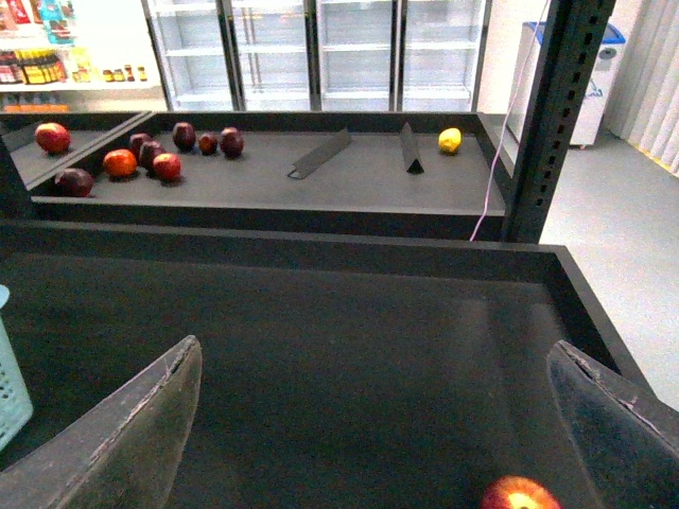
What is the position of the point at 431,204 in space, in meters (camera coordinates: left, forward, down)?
(-0.217, 1.003, -0.132)

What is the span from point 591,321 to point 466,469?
0.279 m

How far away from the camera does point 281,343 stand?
65.9cm

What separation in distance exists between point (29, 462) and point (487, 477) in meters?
0.518

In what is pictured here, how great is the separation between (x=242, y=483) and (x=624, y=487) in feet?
1.576

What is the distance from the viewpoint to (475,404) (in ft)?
1.840

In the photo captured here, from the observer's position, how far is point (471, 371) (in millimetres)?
609

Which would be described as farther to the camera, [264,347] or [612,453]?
[264,347]

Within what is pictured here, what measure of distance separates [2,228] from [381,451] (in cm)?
88.2

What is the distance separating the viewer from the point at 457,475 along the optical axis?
482 mm

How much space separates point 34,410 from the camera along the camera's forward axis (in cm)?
54.5

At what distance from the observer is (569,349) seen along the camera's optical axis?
0.094 m

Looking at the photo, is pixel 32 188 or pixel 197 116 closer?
pixel 32 188

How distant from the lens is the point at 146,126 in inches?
57.85

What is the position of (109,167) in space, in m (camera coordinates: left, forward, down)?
(0.663, 1.209, -0.267)

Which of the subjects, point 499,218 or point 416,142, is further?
point 416,142

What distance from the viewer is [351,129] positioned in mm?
1465
